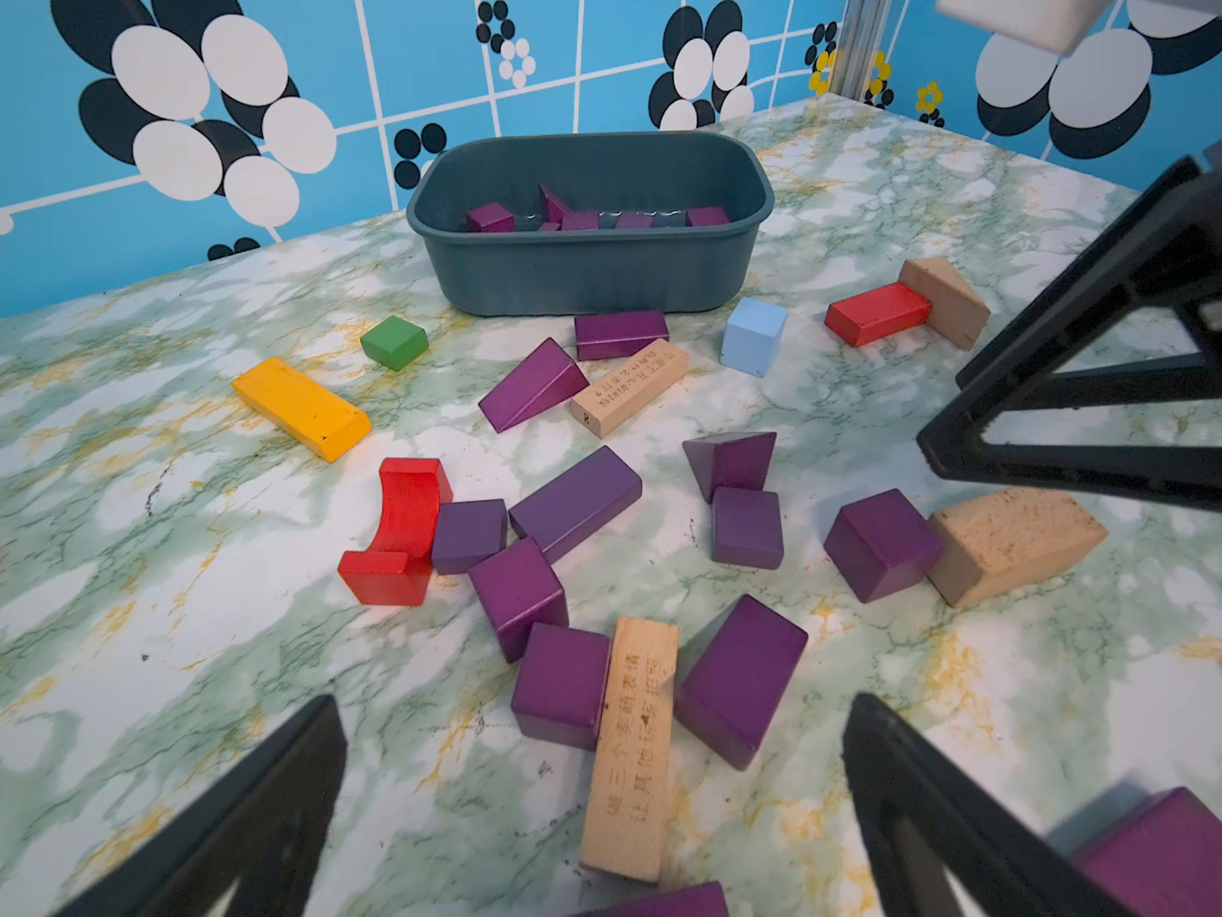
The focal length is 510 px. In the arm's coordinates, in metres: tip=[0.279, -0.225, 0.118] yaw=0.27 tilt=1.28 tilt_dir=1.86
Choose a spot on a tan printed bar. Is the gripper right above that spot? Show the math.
Tan printed bar: pixel (628, 747)
Spot straight below the gripper: (594, 836)
Error right in the image ~ 0.013 m
Error up in the image ~ 0.023 m
Image right, in the arm's axes = (cos(yaw), sin(yaw)) = (cos(0.27), sin(0.27)) = (0.964, 0.267)
Image up, in the arm's axes = (-sin(yaw), cos(yaw)) = (-0.267, 0.964)
Move = error right * image right + error up * image up = 0.013 * (0.964, 0.267) + 0.023 * (-0.267, 0.964) = (0.006, 0.026) m
New position = tip + move = (0.279, -0.225) + (0.006, 0.026) = (0.285, -0.199) m
Length of the move = sqrt(0.006**2 + 0.026**2) = 0.027 m
Lined up (within 0.02 m)? 0.027 >= 0.02, so no
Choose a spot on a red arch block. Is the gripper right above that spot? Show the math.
Red arch block: pixel (403, 523)
Spot straight below the gripper: (594, 836)
Error right in the image ~ -0.089 m
Error up in the image ~ 0.115 m
Image right, in the arm's axes = (cos(yaw), sin(yaw)) = (cos(0.27), sin(0.27)) = (0.964, 0.267)
Image up, in the arm's axes = (-sin(yaw), cos(yaw)) = (-0.267, 0.964)
Move = error right * image right + error up * image up = -0.089 * (0.964, 0.267) + 0.115 * (-0.267, 0.964) = (-0.117, 0.087) m
New position = tip + move = (0.279, -0.225) + (-0.117, 0.087) = (0.162, -0.138) m
Length of the move = sqrt((-0.117)**2 + 0.087**2) = 0.146 m
Lined up (within 0.02 m)? 0.146 >= 0.02, so no
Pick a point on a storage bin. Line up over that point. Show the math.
Storage bin: pixel (586, 271)
Spot straight below the gripper: (594, 836)
Error right in the image ~ 0.001 m
Error up in the image ~ 0.269 m
Image right, in the arm's axes = (cos(yaw), sin(yaw)) = (cos(0.27), sin(0.27)) = (0.964, 0.267)
Image up, in the arm's axes = (-sin(yaw), cos(yaw)) = (-0.267, 0.964)
Move = error right * image right + error up * image up = 0.001 * (0.964, 0.267) + 0.269 * (-0.267, 0.964) = (-0.071, 0.260) m
New position = tip + move = (0.279, -0.225) + (-0.071, 0.260) = (0.208, 0.035) m
Length of the move = sqrt((-0.071)**2 + 0.260**2) = 0.270 m
Lined up to begin with (within 0.02 m)? 0.270 >= 0.02, so no
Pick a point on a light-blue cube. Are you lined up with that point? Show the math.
Light-blue cube: pixel (754, 336)
Spot straight below the gripper: (594, 836)
Error right in the image ~ 0.098 m
Error up in the image ~ 0.222 m
Image right, in the arm's axes = (cos(yaw), sin(yaw)) = (cos(0.27), sin(0.27)) = (0.964, 0.267)
Image up, in the arm's axes = (-sin(yaw), cos(yaw)) = (-0.267, 0.964)
Move = error right * image right + error up * image up = 0.098 * (0.964, 0.267) + 0.222 * (-0.267, 0.964) = (0.035, 0.240) m
New position = tip + move = (0.279, -0.225) + (0.035, 0.240) = (0.314, 0.015) m
Length of the move = sqrt(0.035**2 + 0.240**2) = 0.243 m
Lined up (within 0.02 m)? 0.243 >= 0.02, so no
